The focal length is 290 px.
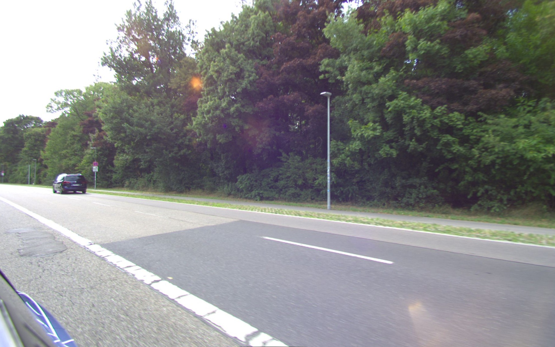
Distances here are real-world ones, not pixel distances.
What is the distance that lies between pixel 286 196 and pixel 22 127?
9316 centimetres

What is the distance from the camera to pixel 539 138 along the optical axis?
32.9ft

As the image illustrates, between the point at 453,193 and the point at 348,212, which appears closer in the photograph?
the point at 348,212

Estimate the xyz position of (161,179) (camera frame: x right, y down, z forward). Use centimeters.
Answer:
(-1107, 65, 2859)

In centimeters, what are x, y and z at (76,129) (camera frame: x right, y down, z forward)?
(-3175, -673, 4653)

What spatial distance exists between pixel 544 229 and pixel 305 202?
34.7ft

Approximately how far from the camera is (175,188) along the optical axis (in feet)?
87.2

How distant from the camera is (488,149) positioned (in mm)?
10882

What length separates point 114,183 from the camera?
39.8 metres

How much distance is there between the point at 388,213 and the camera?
1194 cm

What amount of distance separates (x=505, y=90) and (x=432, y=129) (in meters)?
2.57

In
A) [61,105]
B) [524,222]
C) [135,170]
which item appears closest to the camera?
[524,222]

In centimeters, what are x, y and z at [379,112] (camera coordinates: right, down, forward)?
(458, -250, 1242)

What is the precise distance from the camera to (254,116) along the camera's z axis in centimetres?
2065

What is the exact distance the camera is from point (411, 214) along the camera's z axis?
449 inches

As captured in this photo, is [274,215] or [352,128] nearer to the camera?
[274,215]

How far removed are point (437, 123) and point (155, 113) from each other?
21600 mm

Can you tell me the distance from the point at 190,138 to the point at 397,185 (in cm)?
1827

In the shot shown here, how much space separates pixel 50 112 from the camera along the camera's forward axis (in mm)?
51396

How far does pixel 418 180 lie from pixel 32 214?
52.2 feet

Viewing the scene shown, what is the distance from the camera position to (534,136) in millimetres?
9491

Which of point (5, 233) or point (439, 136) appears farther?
point (439, 136)

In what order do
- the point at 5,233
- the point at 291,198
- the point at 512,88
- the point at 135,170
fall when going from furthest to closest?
1. the point at 135,170
2. the point at 291,198
3. the point at 512,88
4. the point at 5,233
